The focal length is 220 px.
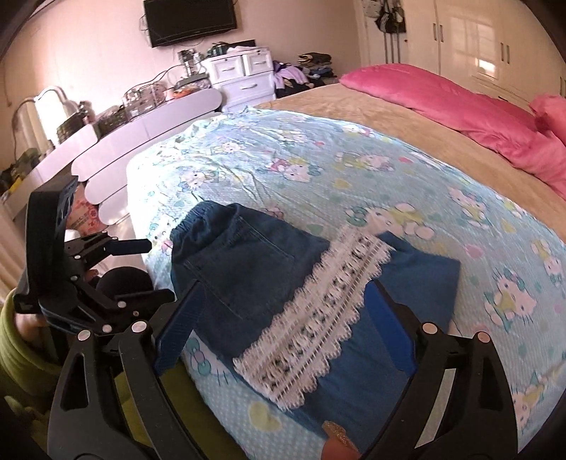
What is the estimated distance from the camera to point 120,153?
107.0 centimetres

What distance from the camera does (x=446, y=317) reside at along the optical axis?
0.16m

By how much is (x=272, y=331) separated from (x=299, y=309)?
35mm

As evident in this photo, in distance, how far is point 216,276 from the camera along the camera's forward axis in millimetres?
240

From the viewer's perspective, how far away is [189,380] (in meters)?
0.18

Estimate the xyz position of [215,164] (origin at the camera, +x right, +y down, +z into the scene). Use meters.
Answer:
(-0.167, -0.154, 0.512)

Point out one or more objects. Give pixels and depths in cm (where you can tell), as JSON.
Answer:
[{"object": "cluttered counter", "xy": [141, 124], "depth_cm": 109.2}, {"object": "wall television", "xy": [189, 21]}]

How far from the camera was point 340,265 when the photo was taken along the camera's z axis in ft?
0.75

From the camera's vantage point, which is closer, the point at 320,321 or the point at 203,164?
the point at 320,321

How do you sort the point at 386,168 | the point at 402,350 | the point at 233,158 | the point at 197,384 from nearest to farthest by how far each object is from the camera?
the point at 402,350 → the point at 197,384 → the point at 386,168 → the point at 233,158

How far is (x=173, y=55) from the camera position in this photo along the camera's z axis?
1.20 m

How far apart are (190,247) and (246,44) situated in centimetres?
190.6

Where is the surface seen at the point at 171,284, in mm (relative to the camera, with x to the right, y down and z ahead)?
(-158, 83, 273)

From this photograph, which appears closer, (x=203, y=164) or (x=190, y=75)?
(x=203, y=164)

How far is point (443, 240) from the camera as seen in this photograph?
0.26 metres

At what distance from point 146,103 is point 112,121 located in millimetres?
301

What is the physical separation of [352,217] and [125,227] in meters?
1.48

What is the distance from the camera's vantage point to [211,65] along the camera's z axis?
1.23 metres
